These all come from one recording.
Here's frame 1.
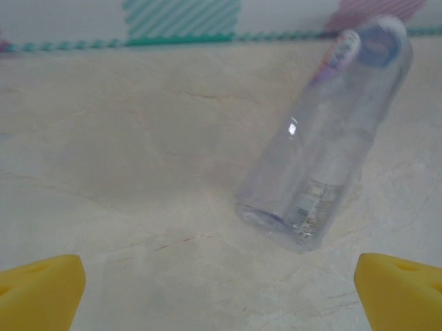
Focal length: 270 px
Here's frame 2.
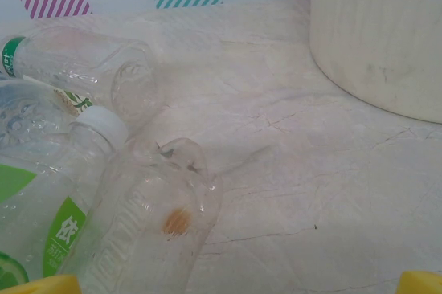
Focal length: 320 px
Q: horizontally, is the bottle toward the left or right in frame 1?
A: right
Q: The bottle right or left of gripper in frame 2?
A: left
